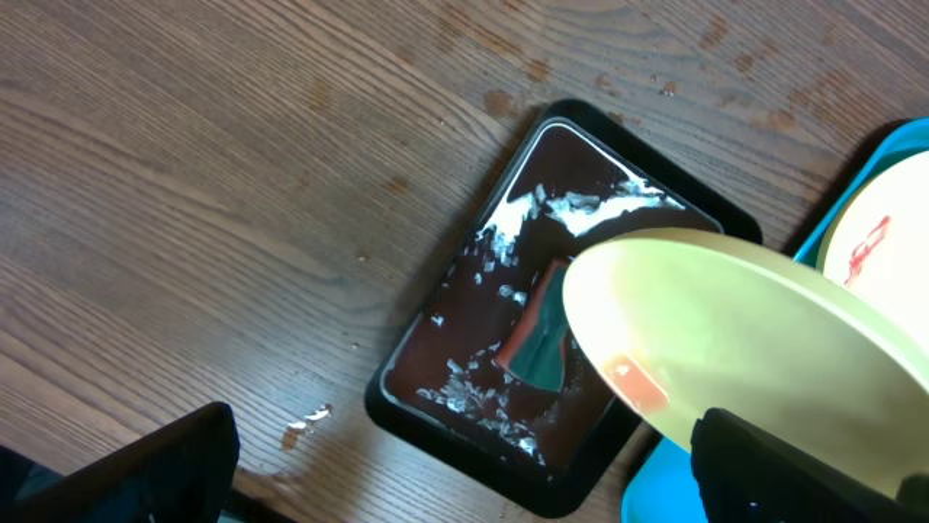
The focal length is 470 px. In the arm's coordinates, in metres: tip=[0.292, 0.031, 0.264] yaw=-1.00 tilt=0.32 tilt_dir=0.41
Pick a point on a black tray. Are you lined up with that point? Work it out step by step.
Black tray: at (553, 499)
Spot straight below the gripper: (445, 257)
Gap right in the picture ≈ 0.088 m
Gap up in the picture ≈ -0.196 m
Picture right, in the arm's axes = (cos(yaw), sin(yaw)) = (cos(-1.00), sin(-1.00)) = (0.540, -0.841)
Picture up, in the arm's axes = (-sin(yaw), cos(yaw)) = (0.841, 0.540)
Move = gap right × picture right + gap up × picture up = 0.088 × (0.540, -0.841) + (-0.196) × (0.841, 0.540) = (-0.117, -0.180) m
Target = tip + move = (0.292, 0.031) + (-0.117, -0.180) = (0.175, -0.149) m
Length of the move = √((-0.117)² + (-0.180)²) = 0.215 m
Lined up (within 0.02 m)? 0.215 ≥ 0.02, so no
